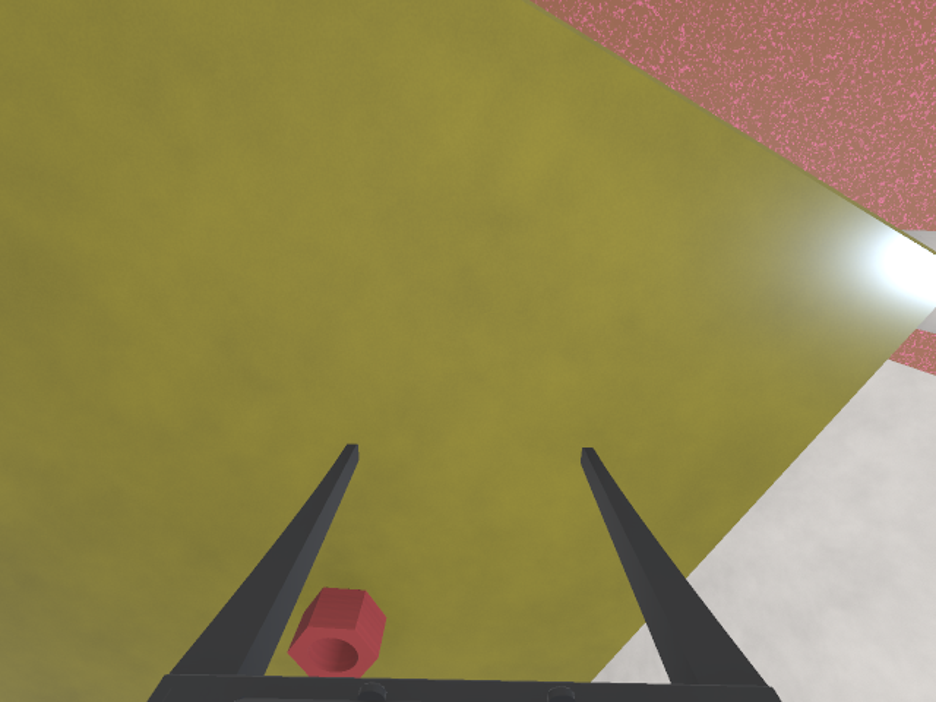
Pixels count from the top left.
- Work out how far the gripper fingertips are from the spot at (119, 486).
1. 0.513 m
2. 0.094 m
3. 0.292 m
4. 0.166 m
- 4.
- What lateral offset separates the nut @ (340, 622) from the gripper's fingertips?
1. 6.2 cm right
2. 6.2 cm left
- 2.
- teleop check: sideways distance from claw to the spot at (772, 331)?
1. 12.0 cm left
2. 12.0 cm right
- 2.
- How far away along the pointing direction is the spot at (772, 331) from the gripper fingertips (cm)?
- 0.9 cm
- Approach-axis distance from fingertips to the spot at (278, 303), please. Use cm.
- 0.8 cm
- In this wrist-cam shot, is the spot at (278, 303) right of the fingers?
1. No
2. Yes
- 1.
